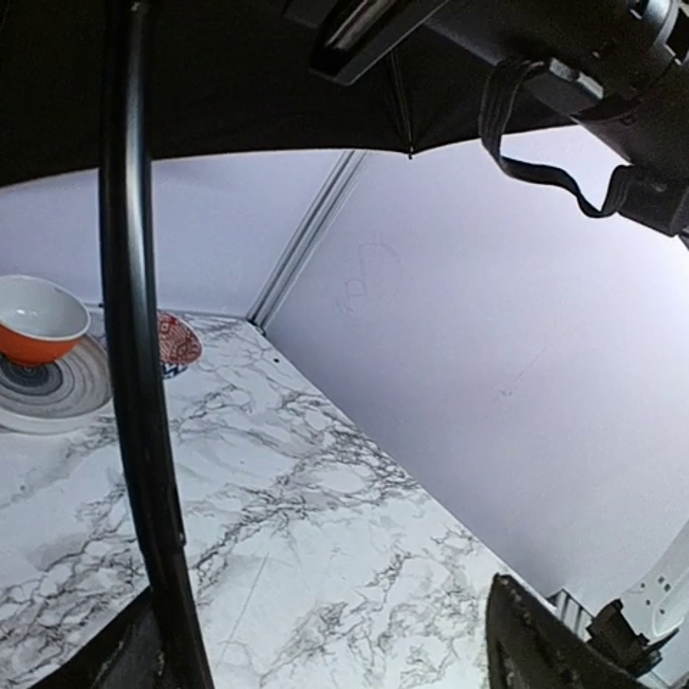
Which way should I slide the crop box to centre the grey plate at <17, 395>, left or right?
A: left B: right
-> A: left
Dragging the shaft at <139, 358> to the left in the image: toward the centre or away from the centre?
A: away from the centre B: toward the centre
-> A: away from the centre
